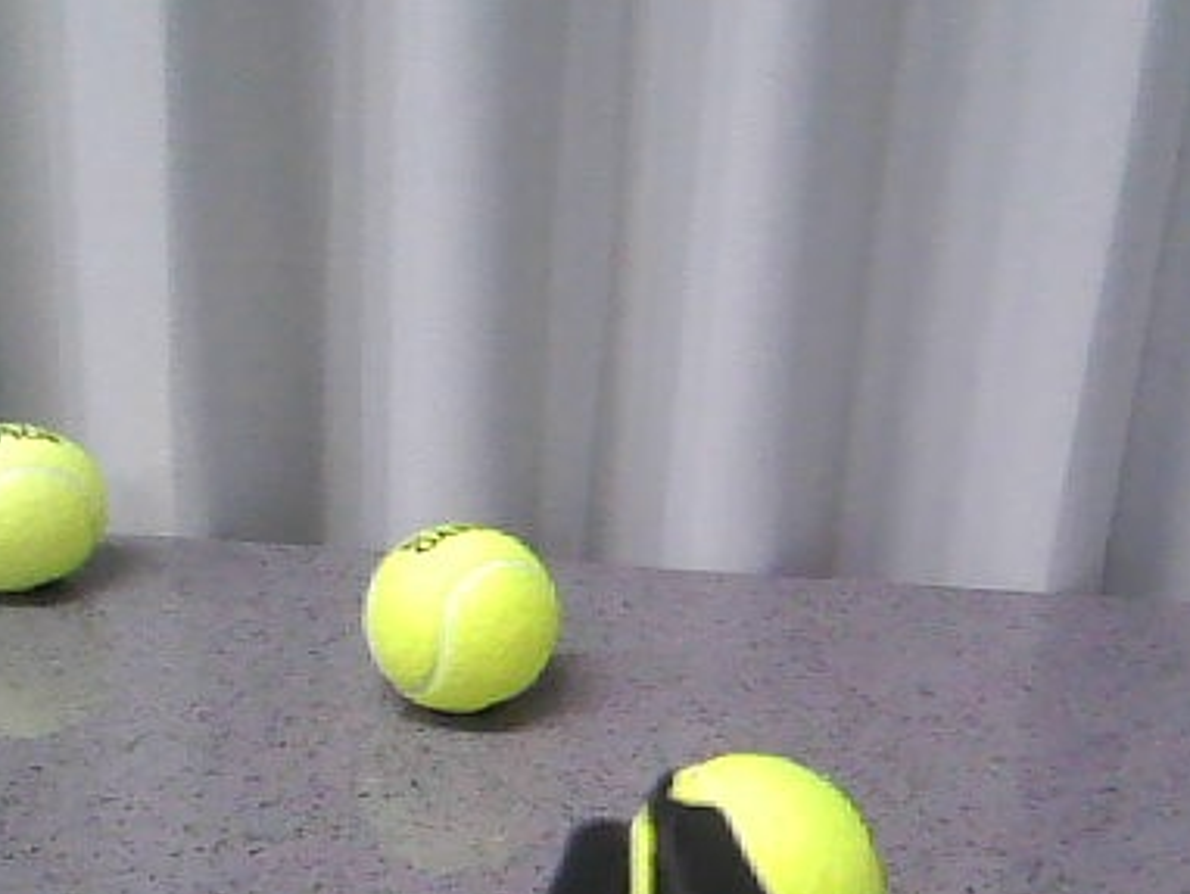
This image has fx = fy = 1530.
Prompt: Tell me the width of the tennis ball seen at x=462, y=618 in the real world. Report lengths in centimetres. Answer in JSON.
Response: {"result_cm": 6.7}

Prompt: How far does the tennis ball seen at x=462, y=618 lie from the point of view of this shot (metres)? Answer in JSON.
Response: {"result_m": 0.514}

